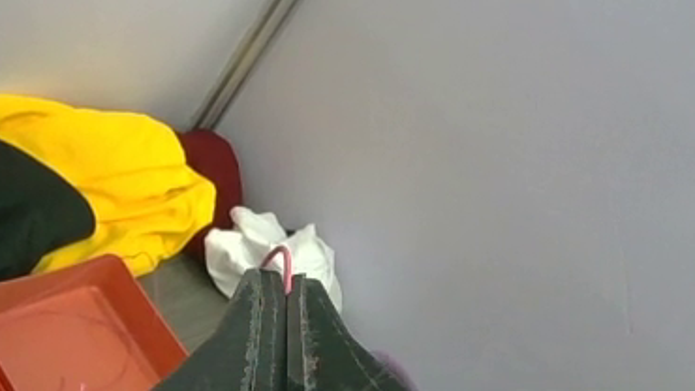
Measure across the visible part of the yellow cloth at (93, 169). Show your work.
Real span ≈ 22.2 cm
Endpoints: (57, 103), (147, 270)
Apparent span = √((147 − 57)² + (270 − 103)²) = 190 px
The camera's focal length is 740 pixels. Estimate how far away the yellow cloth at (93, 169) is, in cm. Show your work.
Distance from the camera = focal length × real span / apparent span = 740 × 22.2 / 190 = 86.5 cm
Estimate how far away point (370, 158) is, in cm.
95.6
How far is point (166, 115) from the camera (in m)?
1.069
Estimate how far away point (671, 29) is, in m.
0.726
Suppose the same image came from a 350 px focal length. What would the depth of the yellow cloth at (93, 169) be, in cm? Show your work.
Distance from the camera = focal length × real span / apparent span = 350 × 22.2 / 190 = 40.9 cm
